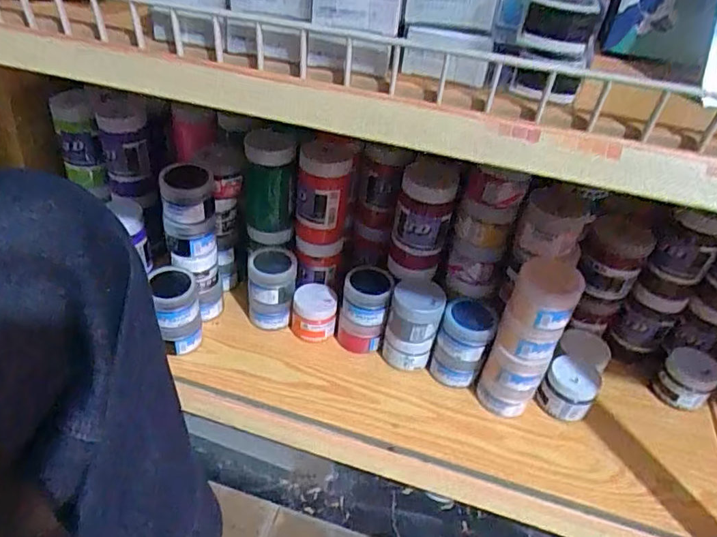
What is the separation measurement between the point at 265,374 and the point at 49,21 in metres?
0.42

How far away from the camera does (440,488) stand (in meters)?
0.58

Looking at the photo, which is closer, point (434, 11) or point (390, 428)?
point (434, 11)

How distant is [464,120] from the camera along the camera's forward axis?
0.34 meters

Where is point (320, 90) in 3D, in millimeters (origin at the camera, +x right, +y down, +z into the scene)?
(-26, -121, 365)

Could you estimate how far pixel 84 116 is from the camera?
66.0 centimetres

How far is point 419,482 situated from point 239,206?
1.273 ft

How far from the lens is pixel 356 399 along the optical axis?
0.63 m

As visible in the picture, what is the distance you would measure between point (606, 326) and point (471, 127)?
0.45 m

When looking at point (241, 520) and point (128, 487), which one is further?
point (241, 520)

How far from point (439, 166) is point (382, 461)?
0.32 meters

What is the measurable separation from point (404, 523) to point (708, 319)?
1.380ft

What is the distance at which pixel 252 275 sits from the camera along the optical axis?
0.66 m

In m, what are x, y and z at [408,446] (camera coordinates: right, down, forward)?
(0.055, 0.196, 0.598)

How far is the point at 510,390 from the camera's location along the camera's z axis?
1.973 feet

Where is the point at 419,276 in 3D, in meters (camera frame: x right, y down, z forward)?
(0.072, 0.009, 0.655)

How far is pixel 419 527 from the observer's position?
641 millimetres

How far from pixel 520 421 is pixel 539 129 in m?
0.40

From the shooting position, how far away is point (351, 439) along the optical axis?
60.3 cm

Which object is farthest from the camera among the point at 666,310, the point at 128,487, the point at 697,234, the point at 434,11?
the point at 666,310

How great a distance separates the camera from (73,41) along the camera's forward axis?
39.1cm

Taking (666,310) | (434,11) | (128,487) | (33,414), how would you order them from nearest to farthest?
(33,414) < (434,11) < (128,487) < (666,310)

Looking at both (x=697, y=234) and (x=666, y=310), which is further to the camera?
(x=666, y=310)
